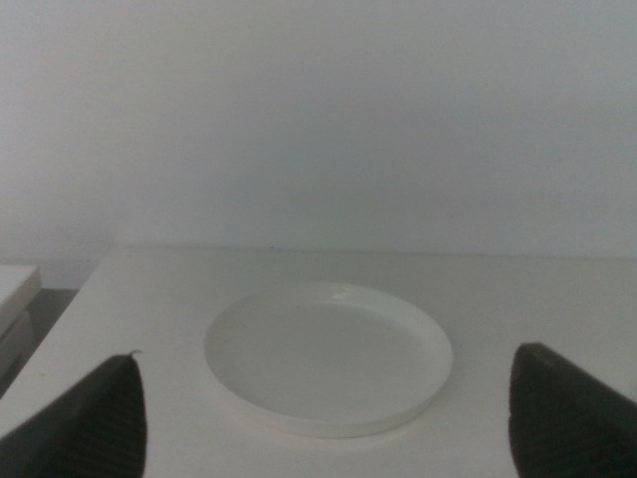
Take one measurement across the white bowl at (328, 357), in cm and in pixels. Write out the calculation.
Actual size ≈ 18.7 cm
Edge pixels: (206, 360), (451, 360)
Apparent size = 451 - 206 = 245 px
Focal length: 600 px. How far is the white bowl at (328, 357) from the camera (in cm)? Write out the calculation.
Depth = focal length * actual size / apparent size = 600 * 18.7 / 245 = 45.8 cm
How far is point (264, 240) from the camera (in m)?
0.66
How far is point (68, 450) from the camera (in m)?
0.09
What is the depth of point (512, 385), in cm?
11.7
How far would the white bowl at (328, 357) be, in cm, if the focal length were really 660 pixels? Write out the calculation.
Depth = focal length * actual size / apparent size = 660 * 18.7 / 245 = 50.4 cm
